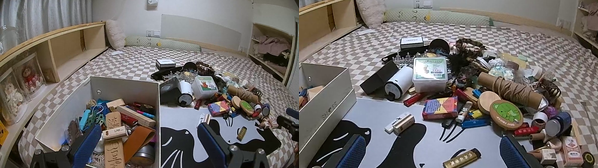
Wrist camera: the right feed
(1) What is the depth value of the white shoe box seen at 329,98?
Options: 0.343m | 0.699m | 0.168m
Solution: 0.343m
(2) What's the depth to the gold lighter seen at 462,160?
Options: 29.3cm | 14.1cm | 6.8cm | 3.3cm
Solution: 29.3cm
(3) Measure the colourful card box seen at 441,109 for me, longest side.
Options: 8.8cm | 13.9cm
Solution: 8.8cm
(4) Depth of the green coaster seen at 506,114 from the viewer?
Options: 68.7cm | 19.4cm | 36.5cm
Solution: 36.5cm
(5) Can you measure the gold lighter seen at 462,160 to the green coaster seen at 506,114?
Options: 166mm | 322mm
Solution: 166mm
